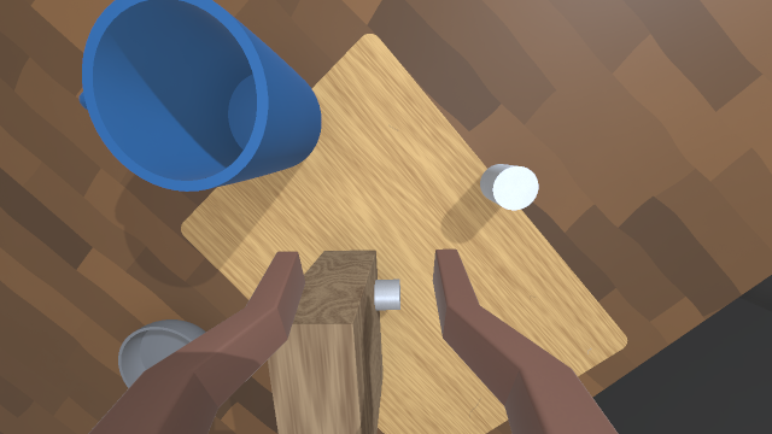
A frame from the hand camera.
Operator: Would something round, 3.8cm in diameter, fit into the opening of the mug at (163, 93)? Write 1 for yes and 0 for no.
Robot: 1
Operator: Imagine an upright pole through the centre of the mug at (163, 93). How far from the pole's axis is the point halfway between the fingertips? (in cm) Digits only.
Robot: 10.4
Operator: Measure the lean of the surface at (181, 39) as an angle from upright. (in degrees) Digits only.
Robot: 2
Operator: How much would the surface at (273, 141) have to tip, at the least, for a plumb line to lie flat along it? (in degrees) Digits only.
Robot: 1
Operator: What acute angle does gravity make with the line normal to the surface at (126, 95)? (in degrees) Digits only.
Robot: 88
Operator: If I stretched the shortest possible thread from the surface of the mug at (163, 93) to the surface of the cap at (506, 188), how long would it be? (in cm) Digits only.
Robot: 11.2
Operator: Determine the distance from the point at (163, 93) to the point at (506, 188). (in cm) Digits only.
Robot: 19.1
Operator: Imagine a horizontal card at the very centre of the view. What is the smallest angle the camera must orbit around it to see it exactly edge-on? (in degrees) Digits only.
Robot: 77
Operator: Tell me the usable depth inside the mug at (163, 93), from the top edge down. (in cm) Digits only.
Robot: 8.7
